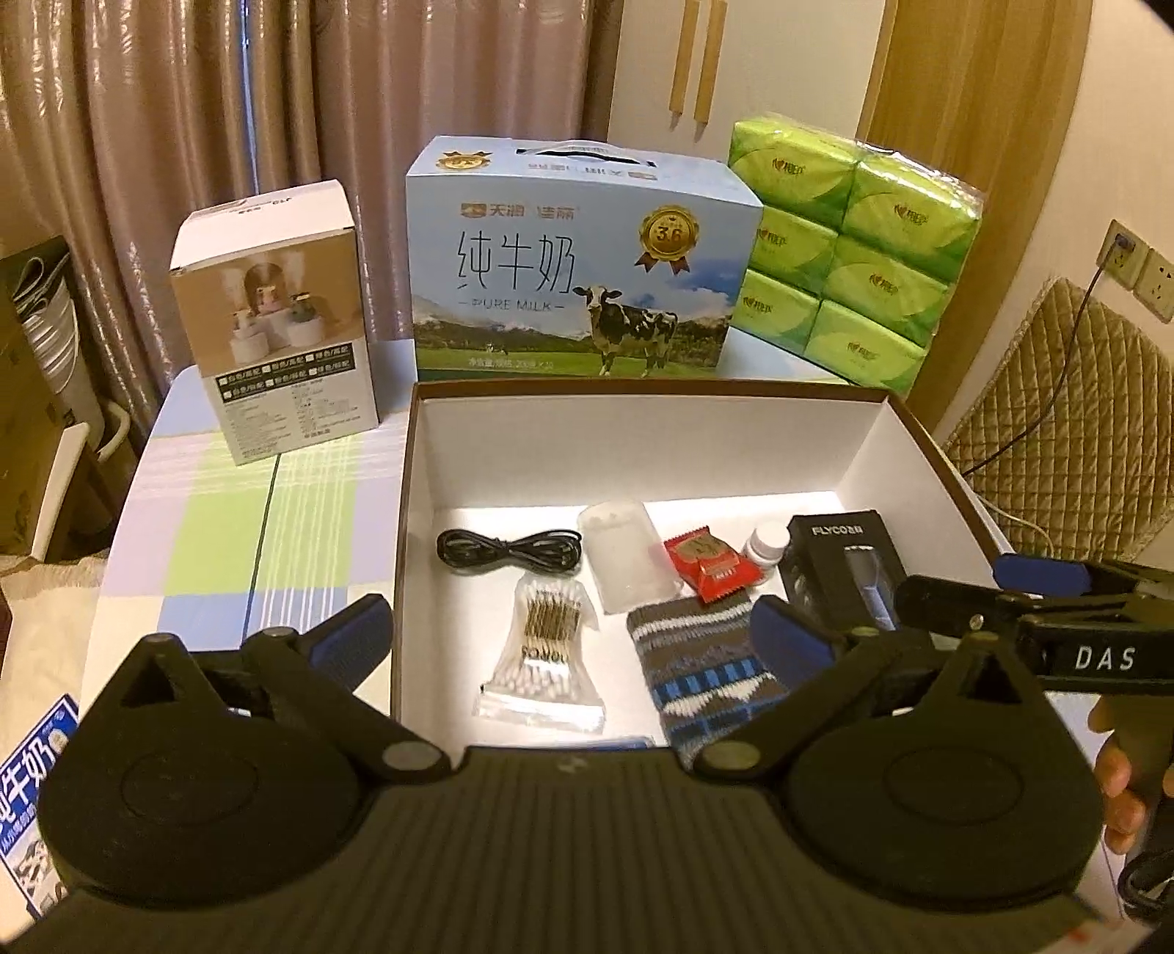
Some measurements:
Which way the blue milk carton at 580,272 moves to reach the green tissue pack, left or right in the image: right.
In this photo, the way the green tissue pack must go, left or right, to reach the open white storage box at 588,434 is left.
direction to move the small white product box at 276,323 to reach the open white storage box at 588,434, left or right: right
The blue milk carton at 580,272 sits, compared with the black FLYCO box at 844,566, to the left in the photo.
